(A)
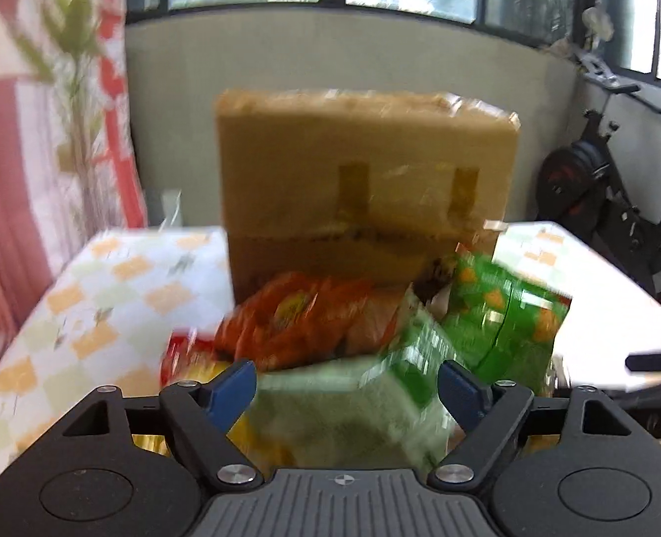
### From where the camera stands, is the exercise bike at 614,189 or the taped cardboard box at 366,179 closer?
The taped cardboard box.

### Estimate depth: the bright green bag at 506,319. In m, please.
Approximately 0.252m.

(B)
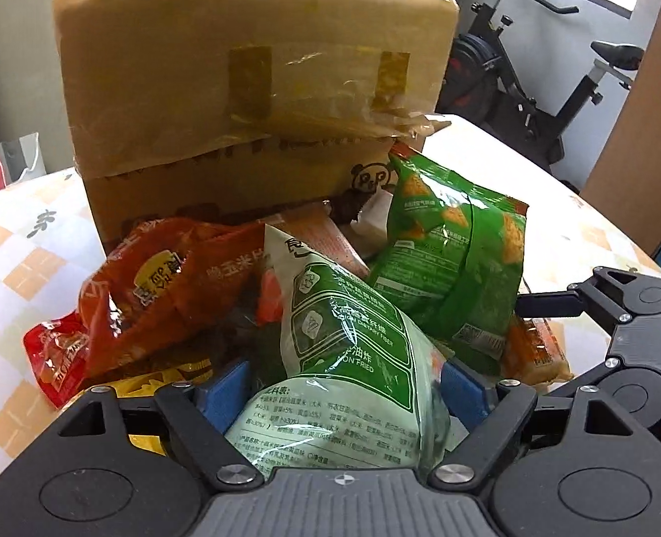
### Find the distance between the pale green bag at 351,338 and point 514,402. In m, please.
Approximately 0.053m.

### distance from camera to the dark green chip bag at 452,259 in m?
Approximately 0.208m.

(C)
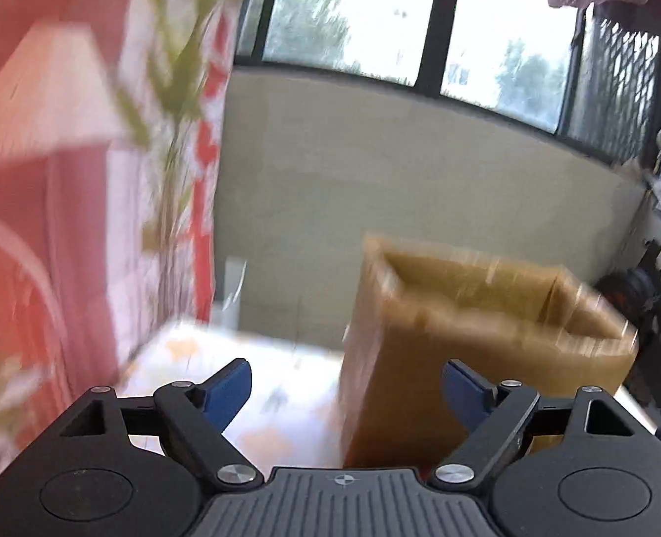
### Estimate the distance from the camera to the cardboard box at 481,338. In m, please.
Approximately 0.266m.

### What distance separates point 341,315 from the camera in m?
Approximately 1.635m.

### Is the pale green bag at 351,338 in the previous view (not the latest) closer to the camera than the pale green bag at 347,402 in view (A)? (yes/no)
Yes.

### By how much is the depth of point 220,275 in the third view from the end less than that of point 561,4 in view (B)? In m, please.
0.674m.

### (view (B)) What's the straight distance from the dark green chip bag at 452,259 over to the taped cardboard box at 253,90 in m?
Approximately 0.152m.

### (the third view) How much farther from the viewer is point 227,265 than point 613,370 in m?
Approximately 0.896m.

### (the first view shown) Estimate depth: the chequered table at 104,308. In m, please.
Approximately 0.373m.

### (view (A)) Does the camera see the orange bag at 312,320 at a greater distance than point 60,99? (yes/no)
No.

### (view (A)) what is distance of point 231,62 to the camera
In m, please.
Approximately 1.232m.

